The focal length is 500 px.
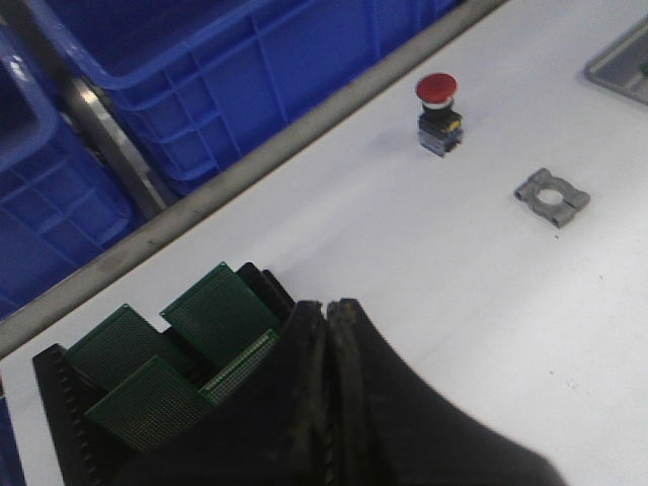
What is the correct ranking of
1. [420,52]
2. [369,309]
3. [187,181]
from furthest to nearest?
[420,52]
[187,181]
[369,309]

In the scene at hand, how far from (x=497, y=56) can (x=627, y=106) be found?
6.26 inches

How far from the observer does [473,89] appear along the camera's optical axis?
574 millimetres

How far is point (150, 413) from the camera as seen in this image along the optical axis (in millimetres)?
353

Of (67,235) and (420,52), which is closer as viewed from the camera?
(67,235)

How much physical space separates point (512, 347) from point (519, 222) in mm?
122

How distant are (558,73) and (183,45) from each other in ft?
1.321

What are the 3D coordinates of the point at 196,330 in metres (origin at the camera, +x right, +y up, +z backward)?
(-0.096, -0.083, -0.375)

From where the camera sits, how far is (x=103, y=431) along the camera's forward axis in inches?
13.53

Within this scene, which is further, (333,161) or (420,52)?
(420,52)

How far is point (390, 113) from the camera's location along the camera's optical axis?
1.910 feet

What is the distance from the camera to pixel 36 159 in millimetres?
402

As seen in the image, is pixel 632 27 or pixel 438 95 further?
pixel 632 27

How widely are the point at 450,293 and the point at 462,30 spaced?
1.242 feet

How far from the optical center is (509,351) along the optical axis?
0.383m

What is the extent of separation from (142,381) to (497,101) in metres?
0.450

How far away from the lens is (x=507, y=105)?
545mm

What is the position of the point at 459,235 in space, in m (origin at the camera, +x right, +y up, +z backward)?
(0.124, -0.014, -0.459)

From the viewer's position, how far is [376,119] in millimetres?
582

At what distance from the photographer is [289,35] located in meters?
0.486

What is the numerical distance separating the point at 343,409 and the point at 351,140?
0.499 m

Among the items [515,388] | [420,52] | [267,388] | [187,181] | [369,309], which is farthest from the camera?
[420,52]

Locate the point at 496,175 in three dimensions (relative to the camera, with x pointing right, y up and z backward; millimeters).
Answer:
(169, 44, -490)
